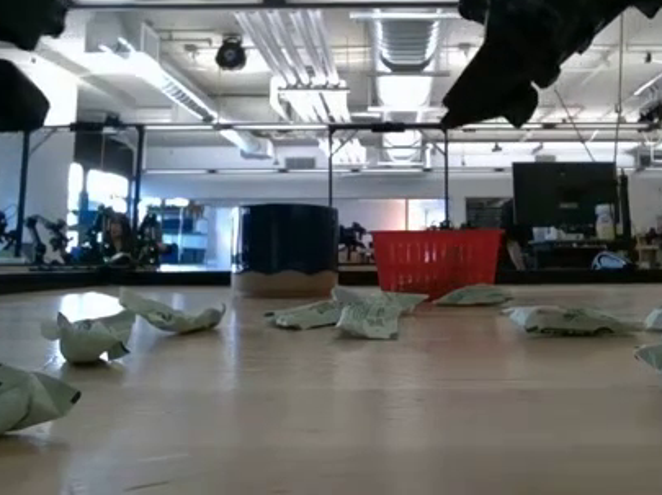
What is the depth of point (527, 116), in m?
0.503
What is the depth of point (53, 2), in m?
0.268
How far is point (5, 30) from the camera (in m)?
0.271
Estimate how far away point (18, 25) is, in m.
0.258
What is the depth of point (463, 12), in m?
0.482
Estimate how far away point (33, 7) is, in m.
0.257
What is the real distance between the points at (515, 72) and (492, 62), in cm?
2.1
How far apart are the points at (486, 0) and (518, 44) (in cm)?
7.6
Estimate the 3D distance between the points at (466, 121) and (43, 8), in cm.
30.0
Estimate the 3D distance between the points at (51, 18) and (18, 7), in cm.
2.3
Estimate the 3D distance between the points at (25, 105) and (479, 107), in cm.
32.3
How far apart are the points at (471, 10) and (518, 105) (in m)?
0.096
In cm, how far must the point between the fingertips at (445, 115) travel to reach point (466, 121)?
2.5
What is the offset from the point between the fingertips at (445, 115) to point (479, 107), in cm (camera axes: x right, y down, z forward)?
3.1, -1.0, 2.1
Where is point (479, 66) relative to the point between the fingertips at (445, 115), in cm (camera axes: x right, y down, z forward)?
2.4, -3.4, -2.2
